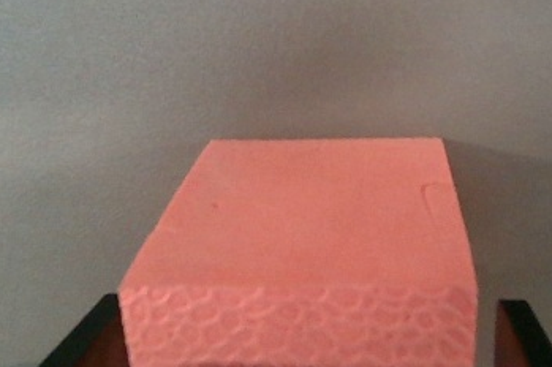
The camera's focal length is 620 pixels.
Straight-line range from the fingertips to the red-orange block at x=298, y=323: 6.9 centimeters.
